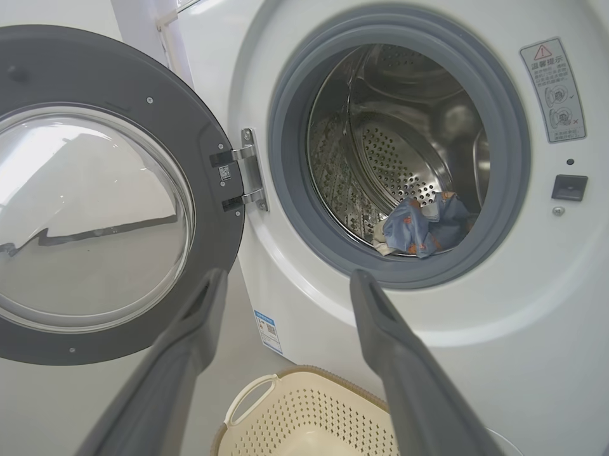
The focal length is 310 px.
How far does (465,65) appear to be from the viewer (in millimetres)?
276

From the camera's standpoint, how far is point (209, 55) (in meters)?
0.43

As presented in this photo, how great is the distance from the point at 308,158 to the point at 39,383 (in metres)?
0.84

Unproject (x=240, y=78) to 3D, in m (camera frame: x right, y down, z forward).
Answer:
(-0.091, -0.213, 0.431)

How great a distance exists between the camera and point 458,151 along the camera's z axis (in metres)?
0.59

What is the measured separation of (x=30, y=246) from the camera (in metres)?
0.35

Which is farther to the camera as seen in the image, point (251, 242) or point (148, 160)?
point (251, 242)

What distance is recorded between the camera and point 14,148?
0.32 metres

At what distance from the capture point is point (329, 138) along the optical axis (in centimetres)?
66.8

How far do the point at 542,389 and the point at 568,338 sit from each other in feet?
0.26

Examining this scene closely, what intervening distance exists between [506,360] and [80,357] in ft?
1.84

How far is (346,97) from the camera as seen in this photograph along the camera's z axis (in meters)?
0.65

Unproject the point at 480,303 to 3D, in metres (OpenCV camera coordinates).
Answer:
(0.200, 0.087, 0.366)

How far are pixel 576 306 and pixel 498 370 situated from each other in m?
0.12

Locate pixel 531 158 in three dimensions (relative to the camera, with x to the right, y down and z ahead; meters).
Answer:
(0.198, -0.061, 0.281)

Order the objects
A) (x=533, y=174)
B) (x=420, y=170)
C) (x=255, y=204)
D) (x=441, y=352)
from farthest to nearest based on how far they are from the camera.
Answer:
1. (x=420, y=170)
2. (x=255, y=204)
3. (x=441, y=352)
4. (x=533, y=174)

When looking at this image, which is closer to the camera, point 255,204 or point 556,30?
point 556,30

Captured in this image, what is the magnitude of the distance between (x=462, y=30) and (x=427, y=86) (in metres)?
0.32

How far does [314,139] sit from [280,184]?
0.342ft

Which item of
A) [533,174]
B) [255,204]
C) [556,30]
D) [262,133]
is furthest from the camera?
[255,204]

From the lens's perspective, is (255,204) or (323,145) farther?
(323,145)

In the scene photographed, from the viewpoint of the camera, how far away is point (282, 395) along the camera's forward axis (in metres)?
0.51

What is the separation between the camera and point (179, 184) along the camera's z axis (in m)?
0.42
